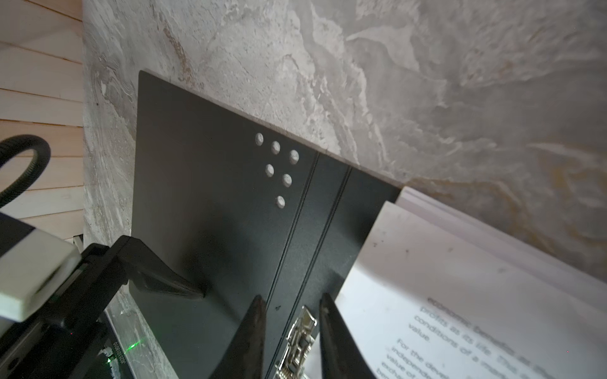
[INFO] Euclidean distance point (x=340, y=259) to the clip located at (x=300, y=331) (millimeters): 58
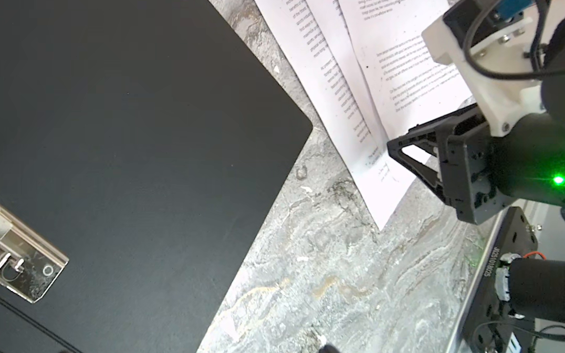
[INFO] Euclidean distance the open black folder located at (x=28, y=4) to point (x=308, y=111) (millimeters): 229
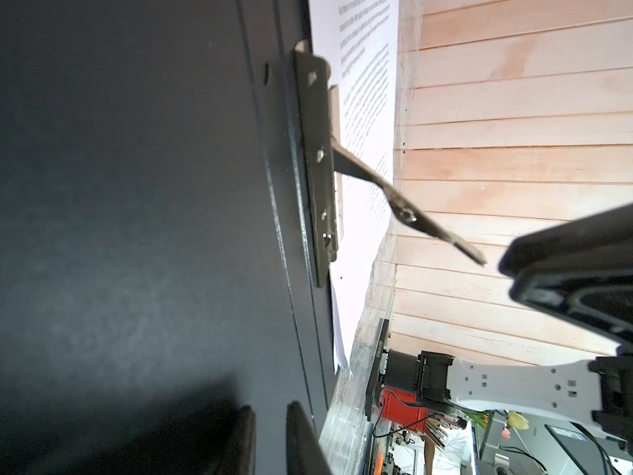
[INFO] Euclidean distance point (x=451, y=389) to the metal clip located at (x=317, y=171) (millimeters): 477
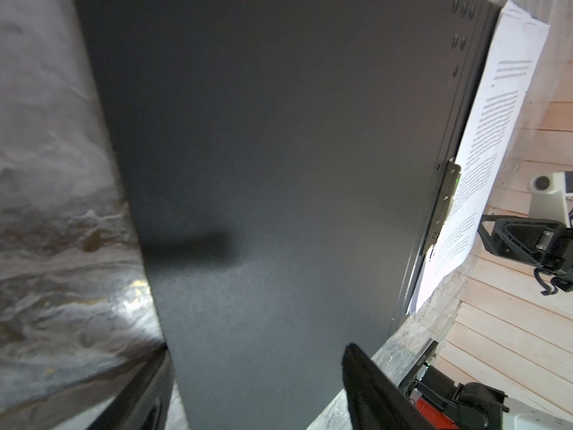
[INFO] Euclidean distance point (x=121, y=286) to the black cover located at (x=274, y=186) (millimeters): 61
